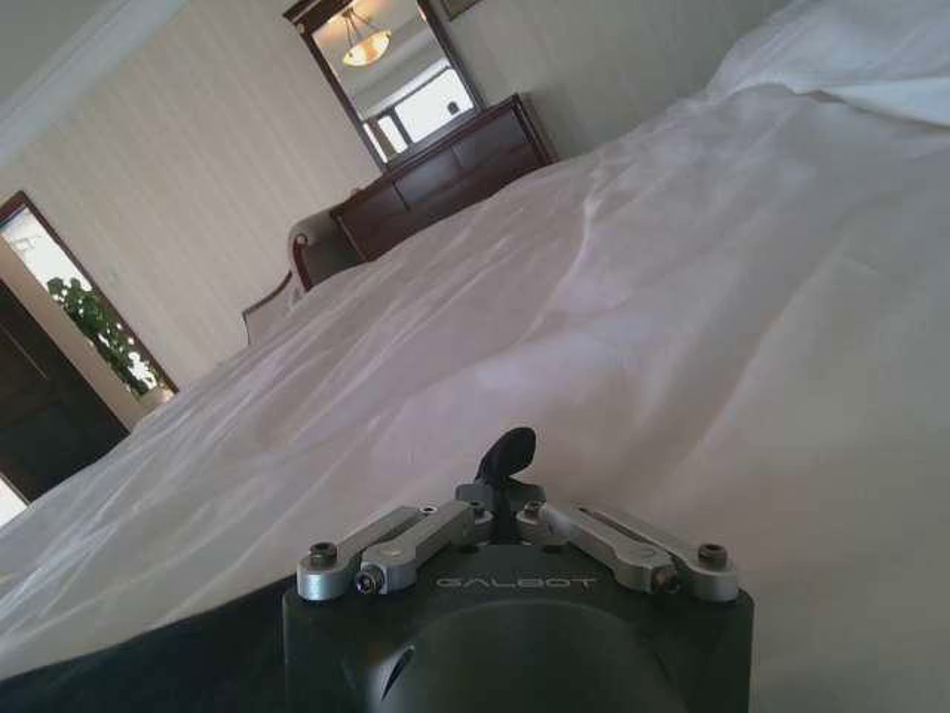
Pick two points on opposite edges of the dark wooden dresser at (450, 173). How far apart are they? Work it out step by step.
Actual span ~ 110.9 cm
Edge pixels: (344, 233), (535, 126)
Span in the image = sqrt((535 - 344)**2 + (233 - 126)**2) = 219 px
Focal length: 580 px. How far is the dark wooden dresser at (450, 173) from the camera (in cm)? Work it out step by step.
Depth = focal length * actual span / span in the image = 580 * 110.9 / 219 = 293.7 cm
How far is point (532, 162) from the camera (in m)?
2.761
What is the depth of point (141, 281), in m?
3.879
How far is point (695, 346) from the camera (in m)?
0.248
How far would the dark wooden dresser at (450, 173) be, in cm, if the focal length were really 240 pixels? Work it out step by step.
Depth = focal length * actual span / span in the image = 240 * 110.9 / 219 = 121.5 cm
